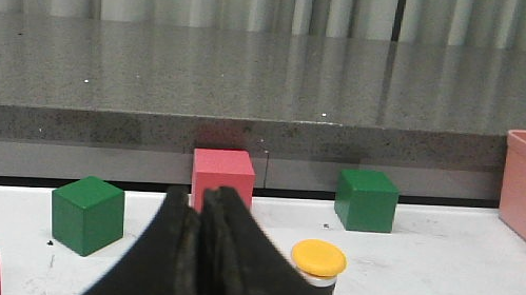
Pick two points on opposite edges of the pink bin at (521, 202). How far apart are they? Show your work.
True span ≈ 11.3 cm
Opposite edges: (521, 131), (521, 235)
Apparent span = 235 − 131 = 104 px
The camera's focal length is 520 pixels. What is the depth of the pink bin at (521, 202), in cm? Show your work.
Distance = focal length × true span ÷ apparent span = 520 × 11.3 ÷ 104 = 56.5 cm
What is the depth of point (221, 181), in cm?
51.1
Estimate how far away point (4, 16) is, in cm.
107.6
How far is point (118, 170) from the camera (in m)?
0.587
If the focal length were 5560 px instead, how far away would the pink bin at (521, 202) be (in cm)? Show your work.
Distance = focal length × true span ÷ apparent span = 5560 × 11.3 ÷ 104 = 604.1 cm
